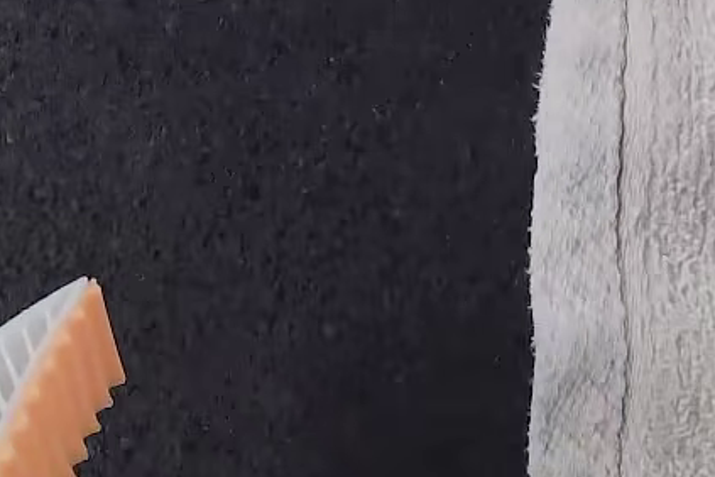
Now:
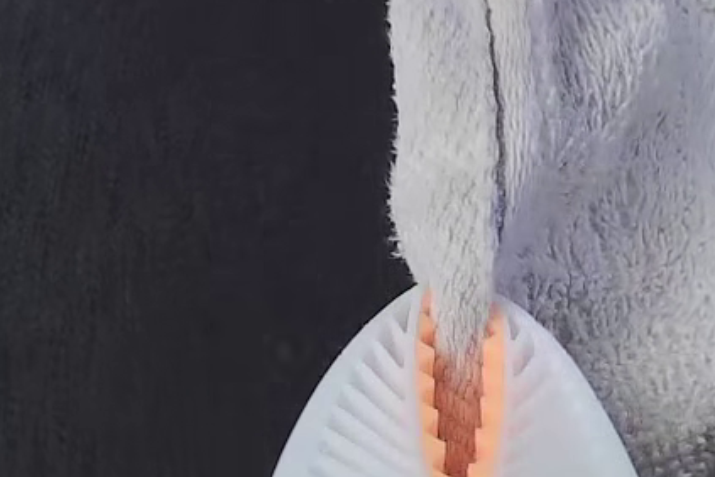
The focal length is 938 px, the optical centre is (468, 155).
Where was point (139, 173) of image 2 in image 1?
[441, 211]
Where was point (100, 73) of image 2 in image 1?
[395, 43]
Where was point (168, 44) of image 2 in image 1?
[504, 22]
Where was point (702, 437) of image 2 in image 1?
out of view
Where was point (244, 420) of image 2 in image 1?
out of view
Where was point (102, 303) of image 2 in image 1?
[358, 393]
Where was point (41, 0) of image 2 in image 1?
out of view
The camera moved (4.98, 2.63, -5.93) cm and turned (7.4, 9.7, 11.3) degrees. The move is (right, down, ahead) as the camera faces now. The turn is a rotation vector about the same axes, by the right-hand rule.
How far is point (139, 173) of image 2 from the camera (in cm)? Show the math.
Match in image 1: (441, 211)
Lens distortion: too large to triangulate
Depth ≈ 20.1 cm
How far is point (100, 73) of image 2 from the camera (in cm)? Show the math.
Match in image 1: (395, 43)
Lens distortion: too large to triangulate
Depth ≈ 21.0 cm
